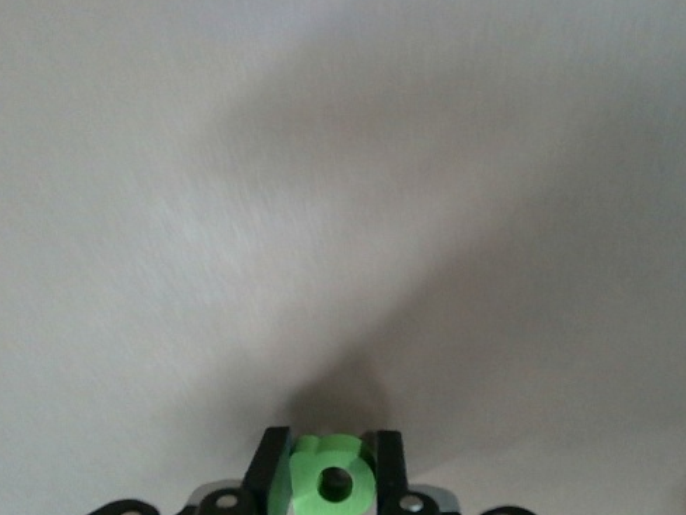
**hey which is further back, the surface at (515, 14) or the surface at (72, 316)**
Checking the surface at (515, 14) against the surface at (72, 316), the farther from the camera turns out to be the surface at (72, 316).

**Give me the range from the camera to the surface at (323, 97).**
The distance from the camera to the surface at (323, 97) comes out to 14.4 centimetres.

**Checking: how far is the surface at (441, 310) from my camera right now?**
Relative to the camera, the surface at (441, 310) sits at a depth of 15.1 centimetres.

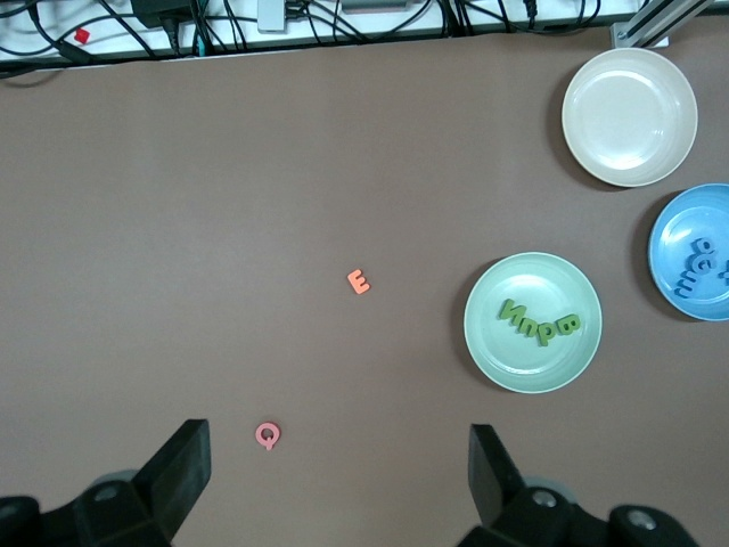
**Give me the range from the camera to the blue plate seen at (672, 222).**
The distance from the camera to the blue plate seen at (672, 222) comes out to 64.1 centimetres.

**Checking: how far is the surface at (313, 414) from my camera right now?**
Relative to the camera, the surface at (313, 414) sits at a depth of 62.9 centimetres.

